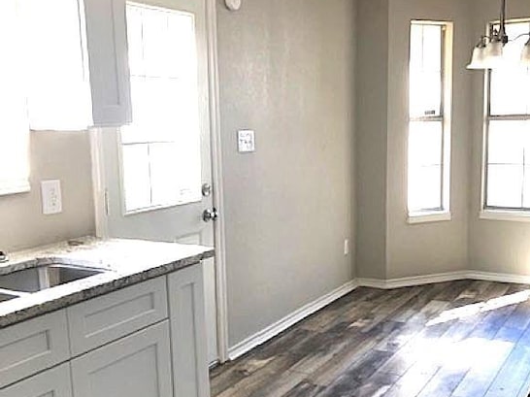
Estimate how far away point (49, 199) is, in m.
2.809
